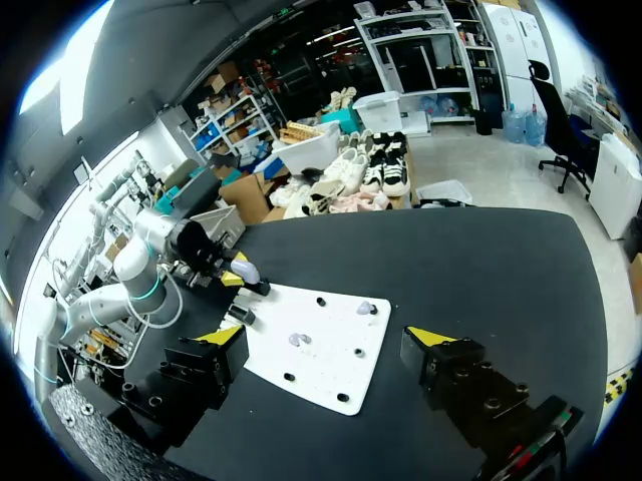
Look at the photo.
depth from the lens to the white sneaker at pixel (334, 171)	0.953 meters.
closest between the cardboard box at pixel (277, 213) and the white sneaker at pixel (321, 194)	The white sneaker.
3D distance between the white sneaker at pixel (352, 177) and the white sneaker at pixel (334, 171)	0.098 meters.
